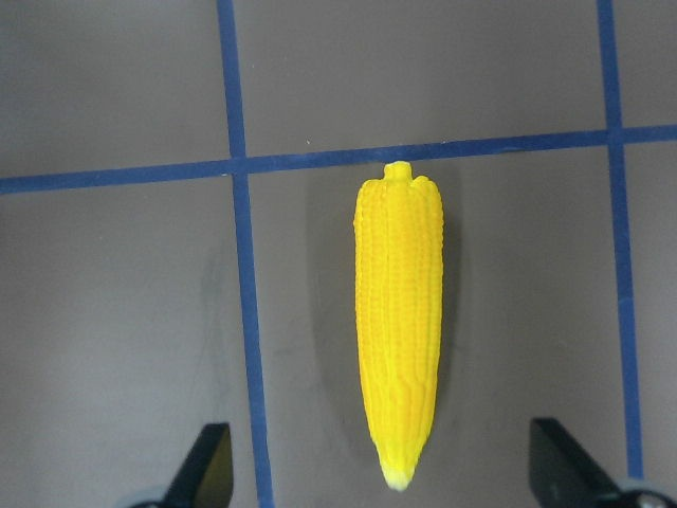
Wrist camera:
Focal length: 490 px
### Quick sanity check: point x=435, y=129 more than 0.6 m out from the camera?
No.

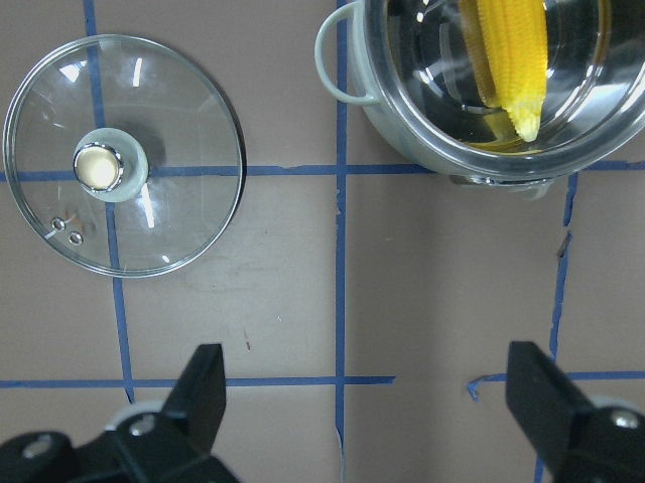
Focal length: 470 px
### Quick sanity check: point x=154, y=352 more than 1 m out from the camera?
No.

